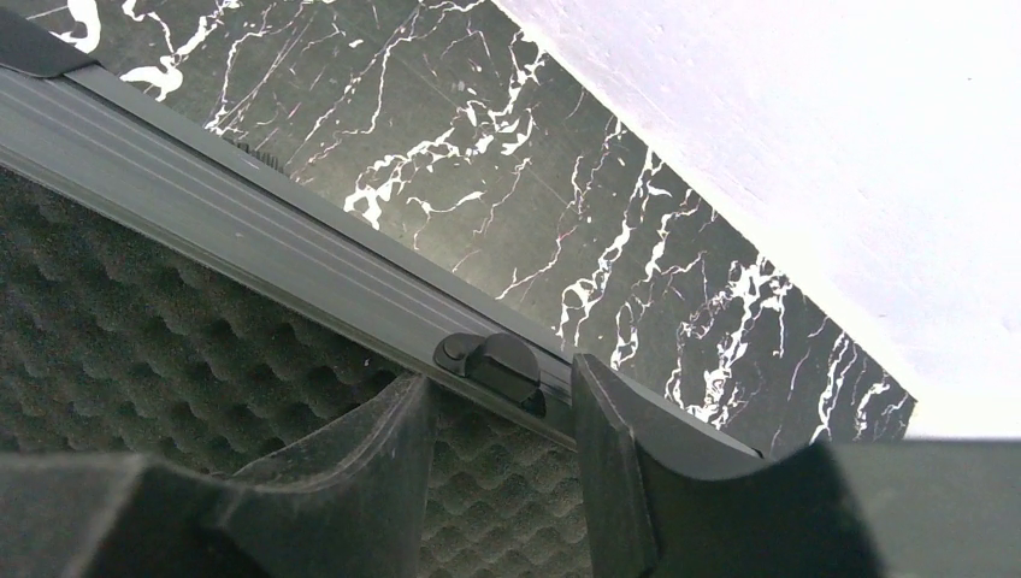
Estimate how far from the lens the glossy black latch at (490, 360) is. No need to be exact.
13 cm
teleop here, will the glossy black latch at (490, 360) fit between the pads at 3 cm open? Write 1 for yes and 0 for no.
1
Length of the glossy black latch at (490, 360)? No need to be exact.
3 cm
